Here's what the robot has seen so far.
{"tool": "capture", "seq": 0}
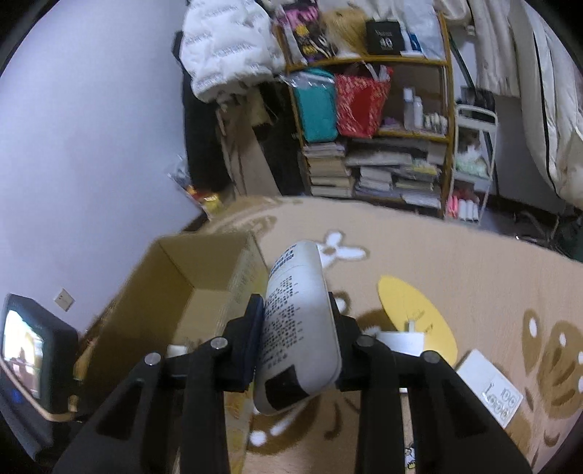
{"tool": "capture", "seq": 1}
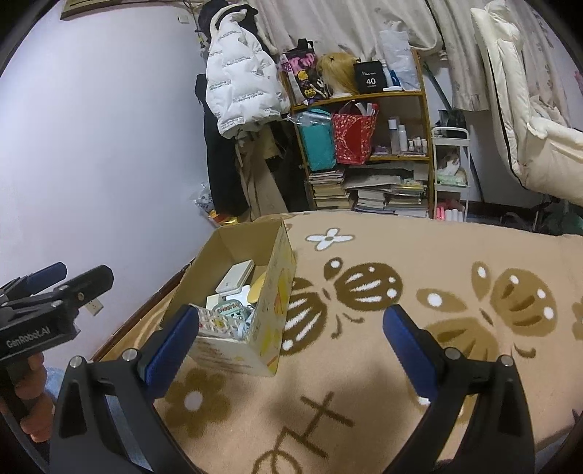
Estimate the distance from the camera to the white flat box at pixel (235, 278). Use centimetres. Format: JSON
{"value_cm": 39.7}

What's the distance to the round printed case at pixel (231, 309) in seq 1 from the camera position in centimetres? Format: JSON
{"value_cm": 31.5}

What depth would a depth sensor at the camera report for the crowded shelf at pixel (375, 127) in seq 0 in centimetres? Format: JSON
{"value_cm": 74.3}

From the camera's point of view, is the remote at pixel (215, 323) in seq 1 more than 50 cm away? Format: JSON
{"value": false}

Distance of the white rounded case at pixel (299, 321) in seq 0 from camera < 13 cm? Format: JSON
{"value": true}

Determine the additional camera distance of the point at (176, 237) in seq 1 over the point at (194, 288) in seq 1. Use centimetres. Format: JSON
{"value_cm": 85.0}

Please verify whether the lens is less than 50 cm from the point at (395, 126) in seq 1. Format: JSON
{"value": false}

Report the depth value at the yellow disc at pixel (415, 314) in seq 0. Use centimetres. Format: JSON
{"value_cm": 21.8}

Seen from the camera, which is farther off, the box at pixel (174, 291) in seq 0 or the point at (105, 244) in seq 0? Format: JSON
{"value": "point at (105, 244) in seq 0"}

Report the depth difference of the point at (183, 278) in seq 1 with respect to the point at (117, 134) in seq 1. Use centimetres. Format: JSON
{"value_cm": -46.8}

